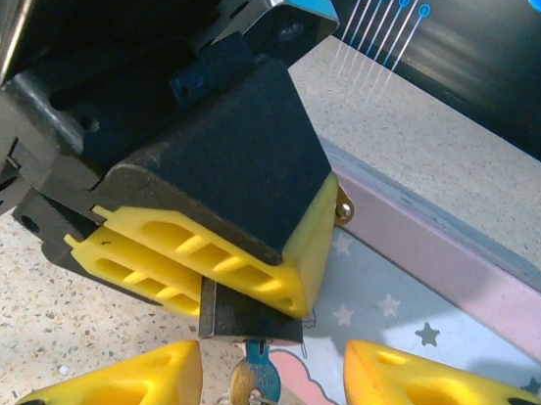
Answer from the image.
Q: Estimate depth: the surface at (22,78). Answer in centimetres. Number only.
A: 6.1
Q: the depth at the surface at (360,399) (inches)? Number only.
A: 3.1
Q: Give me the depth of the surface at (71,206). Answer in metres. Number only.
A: 0.075
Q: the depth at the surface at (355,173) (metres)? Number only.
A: 0.118
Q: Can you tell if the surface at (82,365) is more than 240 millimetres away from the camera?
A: No.
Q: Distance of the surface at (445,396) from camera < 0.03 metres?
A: No.
